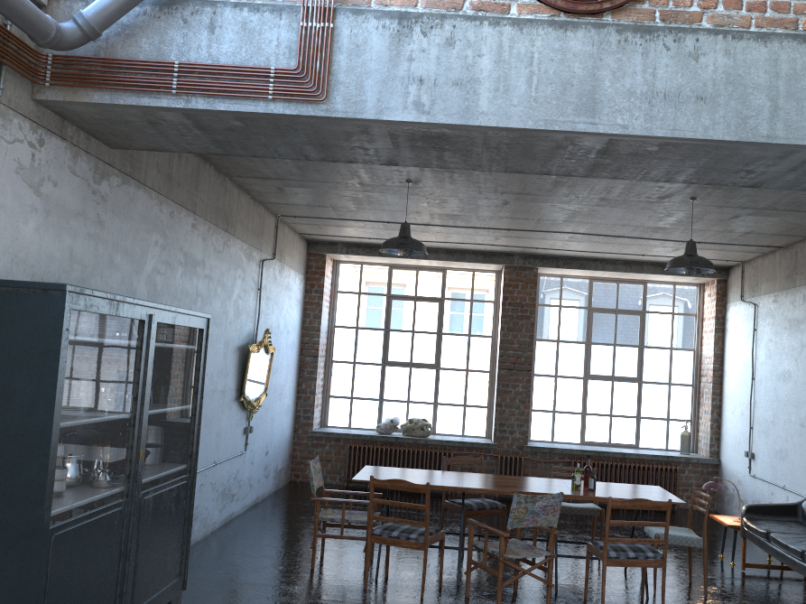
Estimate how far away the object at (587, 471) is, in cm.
794.7
